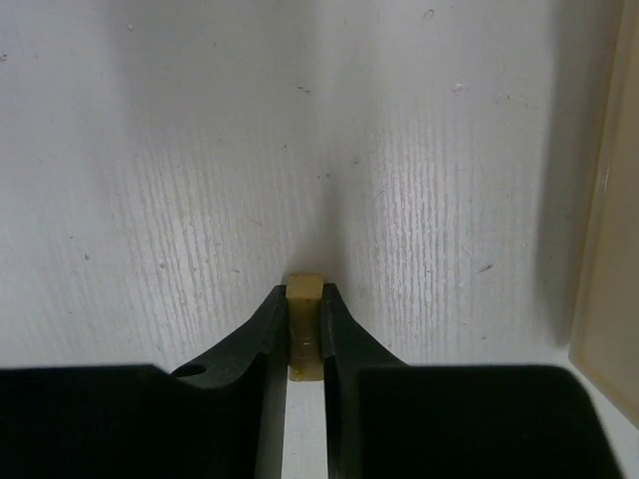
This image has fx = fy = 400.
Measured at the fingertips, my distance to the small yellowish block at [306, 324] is 21 mm.
